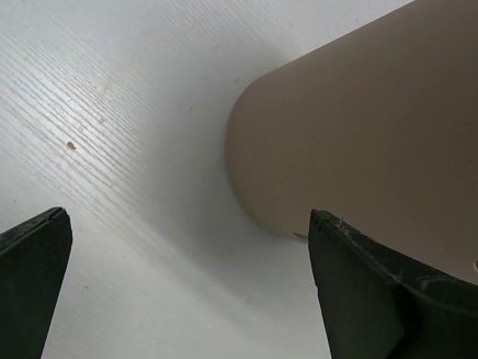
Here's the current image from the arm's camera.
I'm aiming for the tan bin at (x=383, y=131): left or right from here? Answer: right
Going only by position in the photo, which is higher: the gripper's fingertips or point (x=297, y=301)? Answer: the gripper's fingertips
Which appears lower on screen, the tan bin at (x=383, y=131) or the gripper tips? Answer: the gripper tips
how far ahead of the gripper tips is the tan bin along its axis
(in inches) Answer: 2.4
